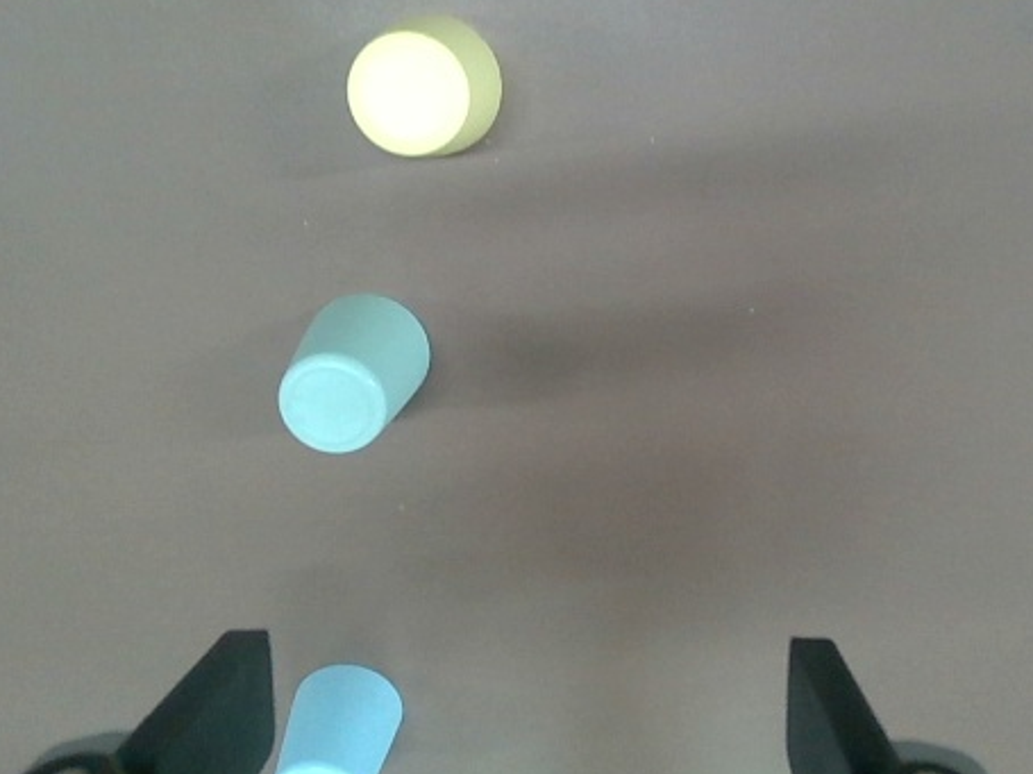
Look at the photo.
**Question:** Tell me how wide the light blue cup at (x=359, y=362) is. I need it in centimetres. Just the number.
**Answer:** 6.4

